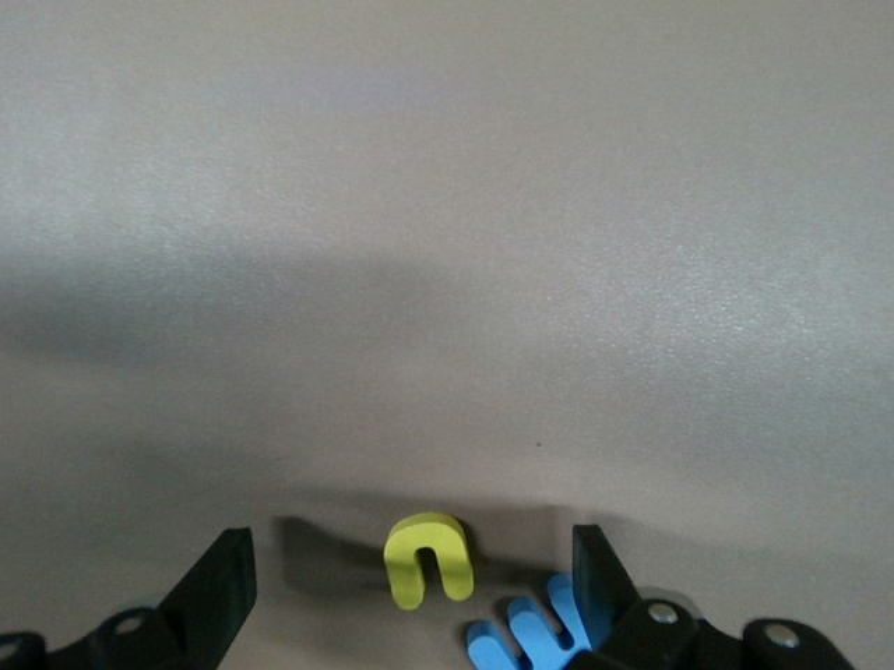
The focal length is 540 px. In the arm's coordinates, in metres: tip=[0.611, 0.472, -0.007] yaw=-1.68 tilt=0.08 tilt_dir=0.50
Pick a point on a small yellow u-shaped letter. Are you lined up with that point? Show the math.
Small yellow u-shaped letter: at (426, 533)
Where the gripper would land: (414, 533)
Gap right in the image ≈ 0.004 m
Gap up in the image ≈ 0.006 m
Image right, in the arm's axes = (cos(yaw), sin(yaw)) = (cos(-1.68), sin(-1.68)) = (-0.109, -0.994)
Image up, in the arm's axes = (-sin(yaw), cos(yaw)) = (0.994, -0.109)
Move = gap right × image right + gap up × image up = 0.004 × (-0.109, -0.994) + 0.006 × (0.994, -0.109) = (0.006, -0.005) m
Goal = tip + move = (0.611, 0.472) + (0.006, -0.005) = (0.617, 0.467) m
Length of the move = √(0.006² + (-0.005)²) = 0.008 m
Lined up (within 0.02 m)? 0.008 < 0.02, so yes
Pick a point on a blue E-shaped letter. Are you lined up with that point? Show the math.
Blue E-shaped letter: at (531, 635)
Where the gripper would land: (414, 533)
Gap right in the image ≈ 0.034 m
Gap up in the image ≈ -0.024 m
Image right, in the arm's axes = (cos(yaw), sin(yaw)) = (cos(-1.68), sin(-1.68)) = (-0.109, -0.994)
Image up, in the arm's axes = (-sin(yaw), cos(yaw)) = (0.994, -0.109)
Move = gap right × image right + gap up × image up = 0.034 × (-0.109, -0.994) + (-0.024) × (0.994, -0.109) = (-0.028, -0.031) m
Goal = tip + move = (0.611, 0.472) + (-0.028, -0.031) = (0.583, 0.441) m
Length of the move = √((-0.028)² + (-0.031)²) = 0.042 m
Lined up (within 0.02 m)? 0.042 ≥ 0.02, so no
